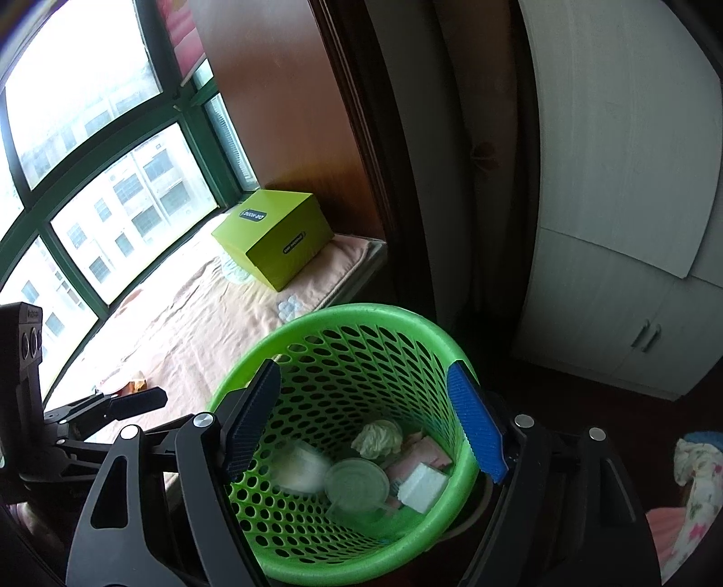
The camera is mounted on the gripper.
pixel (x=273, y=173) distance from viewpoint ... 48cm.
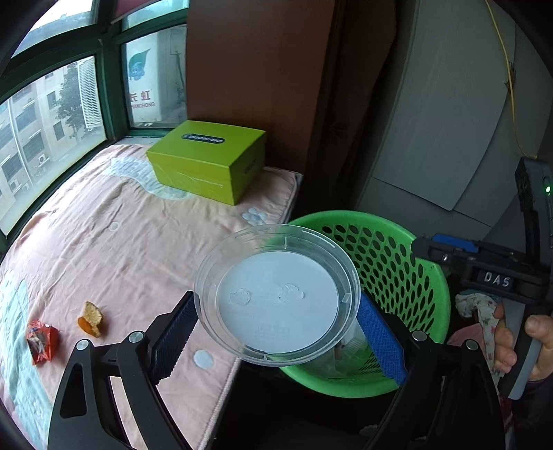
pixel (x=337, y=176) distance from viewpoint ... 79cm.
